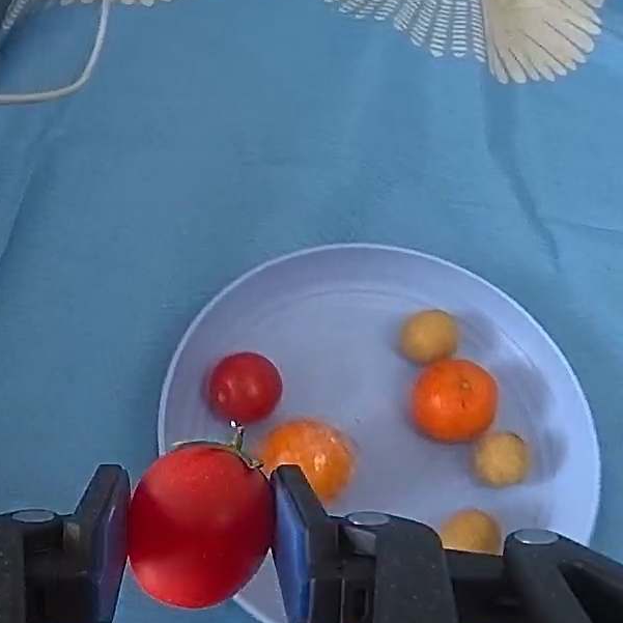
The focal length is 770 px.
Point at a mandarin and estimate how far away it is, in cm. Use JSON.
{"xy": [454, 398], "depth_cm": 31.5}
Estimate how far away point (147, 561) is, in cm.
12.9
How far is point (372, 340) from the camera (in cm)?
35.2
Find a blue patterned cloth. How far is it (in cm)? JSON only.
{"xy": [589, 185], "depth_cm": 43.2}
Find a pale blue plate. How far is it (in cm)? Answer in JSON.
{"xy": [309, 283], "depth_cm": 35.7}
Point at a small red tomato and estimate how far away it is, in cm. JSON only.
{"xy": [244, 385], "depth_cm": 31.6}
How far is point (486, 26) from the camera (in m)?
0.486
